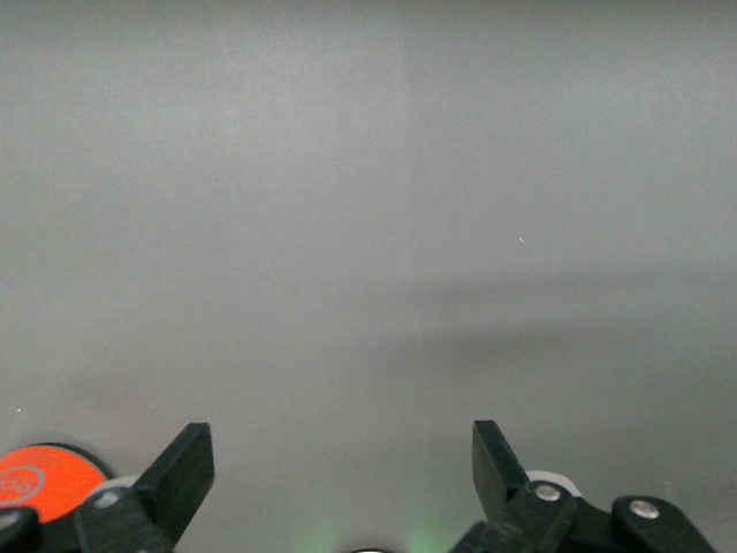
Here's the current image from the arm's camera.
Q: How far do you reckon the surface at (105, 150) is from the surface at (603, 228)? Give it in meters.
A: 0.624m
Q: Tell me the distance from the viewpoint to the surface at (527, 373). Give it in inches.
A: 23.8in
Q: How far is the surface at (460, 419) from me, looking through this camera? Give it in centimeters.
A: 61.8cm
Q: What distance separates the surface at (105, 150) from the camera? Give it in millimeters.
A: 534mm
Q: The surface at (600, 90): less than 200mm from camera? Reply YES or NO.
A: NO
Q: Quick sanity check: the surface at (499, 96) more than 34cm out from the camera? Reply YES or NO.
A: YES
